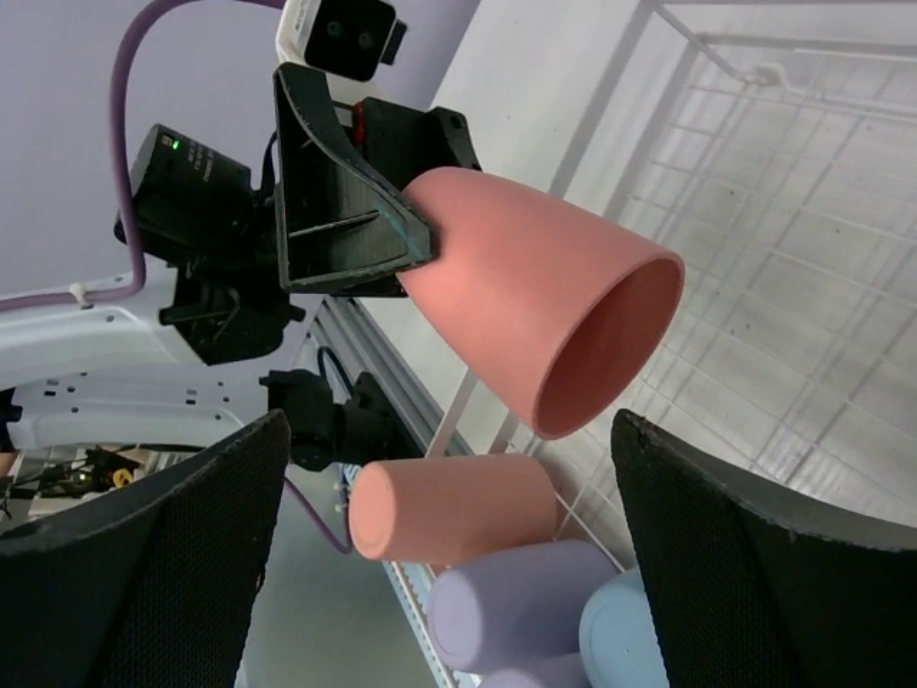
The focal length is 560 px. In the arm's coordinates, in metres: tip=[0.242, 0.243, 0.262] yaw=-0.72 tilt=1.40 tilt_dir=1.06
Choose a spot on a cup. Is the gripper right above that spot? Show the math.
Cup: pixel (447, 509)
Where the gripper would land: (807, 511)
Offset right in the picture ≈ -0.171 m
Offset up in the picture ≈ 0.012 m
Picture right, in the arm's axes = (cos(yaw), sin(yaw)) = (cos(-0.72), sin(-0.72)) = (0.752, -0.659)
Picture up, in the arm's axes = (-sin(yaw), cos(yaw)) = (0.659, 0.752)
Move = offset right · picture right + offset up · picture up = -0.171 · (0.752, -0.659) + 0.012 · (0.659, 0.752) = (-0.121, 0.122) m
Target = tip + move = (0.242, 0.243) + (-0.121, 0.122) = (0.121, 0.365) m
Length of the move = √((-0.121)² + 0.122²) = 0.172 m
Lined up (within 0.02 m)? 0.172 ≥ 0.02, so no
